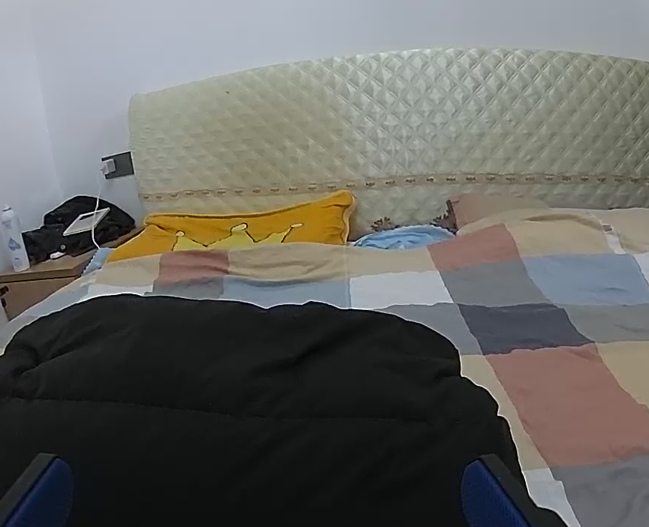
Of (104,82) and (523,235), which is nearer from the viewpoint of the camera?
(523,235)

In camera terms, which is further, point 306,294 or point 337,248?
point 337,248

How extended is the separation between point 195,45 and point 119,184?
1.968 ft

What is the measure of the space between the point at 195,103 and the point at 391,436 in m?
1.296

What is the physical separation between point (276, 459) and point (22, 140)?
69.07 inches

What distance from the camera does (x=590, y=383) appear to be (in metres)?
0.524

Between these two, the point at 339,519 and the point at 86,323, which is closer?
the point at 339,519

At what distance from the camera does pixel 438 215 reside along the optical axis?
1265mm

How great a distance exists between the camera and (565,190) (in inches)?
45.56

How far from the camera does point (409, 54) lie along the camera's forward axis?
1176 millimetres

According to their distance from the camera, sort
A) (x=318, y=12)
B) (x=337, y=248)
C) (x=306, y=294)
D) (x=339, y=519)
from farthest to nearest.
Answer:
(x=318, y=12)
(x=337, y=248)
(x=306, y=294)
(x=339, y=519)

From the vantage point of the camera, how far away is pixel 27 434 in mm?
263

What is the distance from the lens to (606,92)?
1.051 metres

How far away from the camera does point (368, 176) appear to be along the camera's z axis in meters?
1.283

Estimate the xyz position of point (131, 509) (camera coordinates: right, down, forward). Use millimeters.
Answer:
(-118, 152, 239)

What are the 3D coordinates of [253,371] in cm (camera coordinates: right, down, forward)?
(-5.0, 7.6, 31.8)

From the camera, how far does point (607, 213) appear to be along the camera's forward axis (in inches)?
37.19

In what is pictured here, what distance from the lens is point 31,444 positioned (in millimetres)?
257

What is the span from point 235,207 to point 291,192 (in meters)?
0.179

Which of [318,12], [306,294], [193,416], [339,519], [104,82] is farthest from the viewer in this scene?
[104,82]

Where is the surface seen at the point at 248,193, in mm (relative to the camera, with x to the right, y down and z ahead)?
(-226, -214, 1369)

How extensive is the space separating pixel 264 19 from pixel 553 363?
4.140ft

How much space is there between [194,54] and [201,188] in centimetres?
46.9
